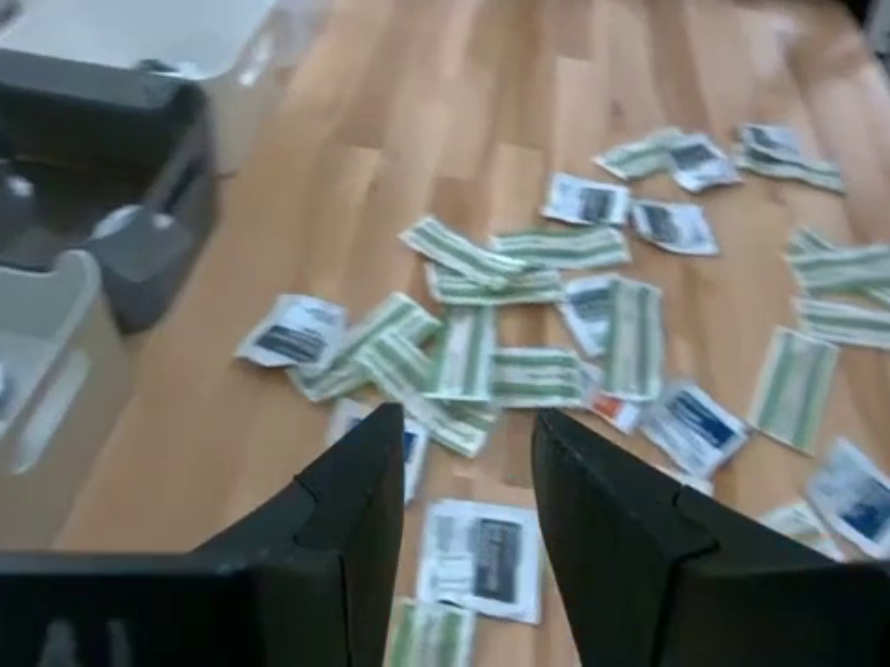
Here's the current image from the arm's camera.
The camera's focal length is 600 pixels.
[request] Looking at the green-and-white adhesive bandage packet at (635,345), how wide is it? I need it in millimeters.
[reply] 34
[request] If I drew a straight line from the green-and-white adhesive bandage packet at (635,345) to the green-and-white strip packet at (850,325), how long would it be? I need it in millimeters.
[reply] 149
